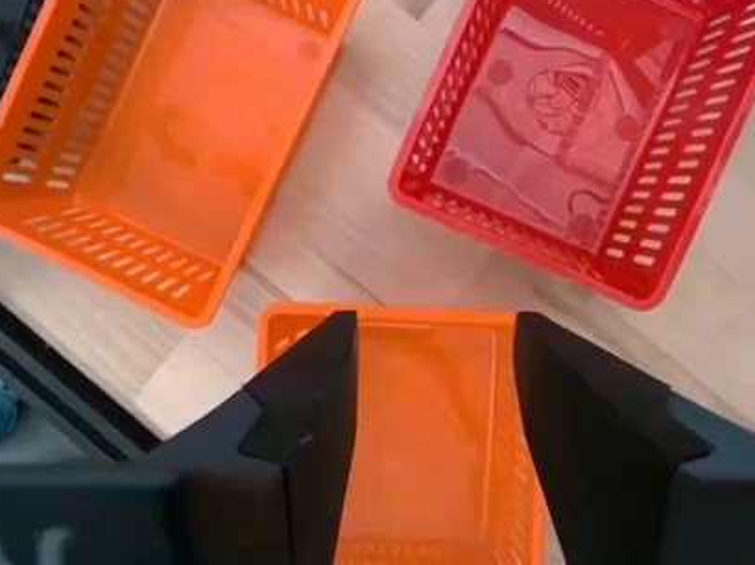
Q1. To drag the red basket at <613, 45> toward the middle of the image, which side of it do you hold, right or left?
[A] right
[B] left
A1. [B]

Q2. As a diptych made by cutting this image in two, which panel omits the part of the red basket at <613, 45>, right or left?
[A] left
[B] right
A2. [A]

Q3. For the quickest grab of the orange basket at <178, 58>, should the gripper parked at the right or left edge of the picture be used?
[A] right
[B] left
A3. [B]

